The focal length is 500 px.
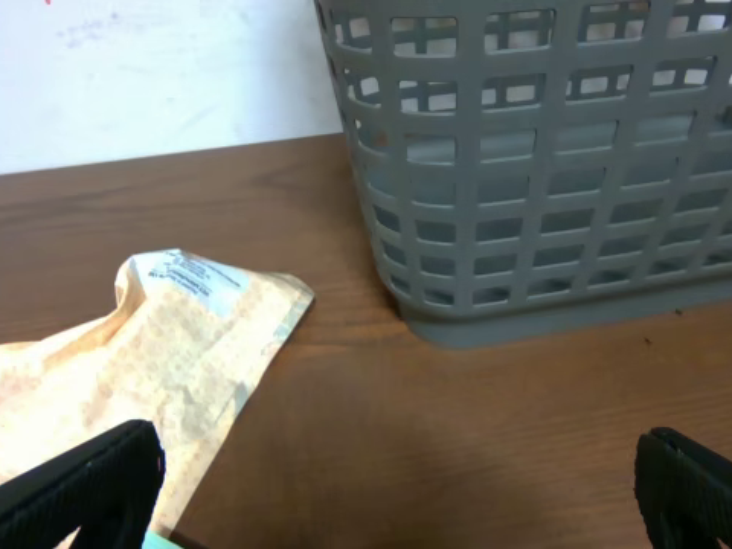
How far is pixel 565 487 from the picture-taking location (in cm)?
23.4

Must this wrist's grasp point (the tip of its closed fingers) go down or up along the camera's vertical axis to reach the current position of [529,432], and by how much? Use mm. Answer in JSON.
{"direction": "down", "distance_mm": 51}

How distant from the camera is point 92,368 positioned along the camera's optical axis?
26.7cm

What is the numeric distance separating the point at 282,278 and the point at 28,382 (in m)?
0.15

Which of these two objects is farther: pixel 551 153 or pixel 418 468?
pixel 418 468

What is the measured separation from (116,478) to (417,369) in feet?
0.75

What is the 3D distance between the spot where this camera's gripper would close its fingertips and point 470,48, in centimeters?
14.1

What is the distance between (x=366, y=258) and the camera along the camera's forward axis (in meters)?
0.40

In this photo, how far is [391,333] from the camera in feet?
1.08

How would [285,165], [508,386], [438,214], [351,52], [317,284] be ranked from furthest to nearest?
[285,165] > [317,284] > [508,386] > [438,214] > [351,52]

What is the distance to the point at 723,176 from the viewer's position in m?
0.23

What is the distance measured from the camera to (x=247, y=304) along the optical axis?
32.4cm

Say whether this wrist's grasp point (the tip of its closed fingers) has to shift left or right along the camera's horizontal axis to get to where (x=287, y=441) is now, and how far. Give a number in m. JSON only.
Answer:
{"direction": "left", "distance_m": 0.048}

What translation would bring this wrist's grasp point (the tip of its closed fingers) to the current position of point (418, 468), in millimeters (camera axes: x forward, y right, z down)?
(155, 21, 65)

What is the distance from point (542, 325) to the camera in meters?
0.30

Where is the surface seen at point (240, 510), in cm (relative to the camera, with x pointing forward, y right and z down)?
(24.3, -6.1, 11.4)

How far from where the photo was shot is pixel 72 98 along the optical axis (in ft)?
1.77

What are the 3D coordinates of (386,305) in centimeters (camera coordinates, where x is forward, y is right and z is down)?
(35.0, 1.5, 2.2)

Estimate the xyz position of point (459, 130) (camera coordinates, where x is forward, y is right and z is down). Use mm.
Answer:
(194, 37, -57)

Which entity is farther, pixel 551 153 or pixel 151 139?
pixel 151 139

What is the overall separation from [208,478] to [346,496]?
73 mm

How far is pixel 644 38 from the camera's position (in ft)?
0.57

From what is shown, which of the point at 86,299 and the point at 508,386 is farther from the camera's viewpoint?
the point at 86,299

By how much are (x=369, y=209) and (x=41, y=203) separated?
418mm

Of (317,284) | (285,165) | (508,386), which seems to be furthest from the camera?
(285,165)

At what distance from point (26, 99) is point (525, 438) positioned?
0.58 m

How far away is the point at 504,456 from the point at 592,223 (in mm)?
126
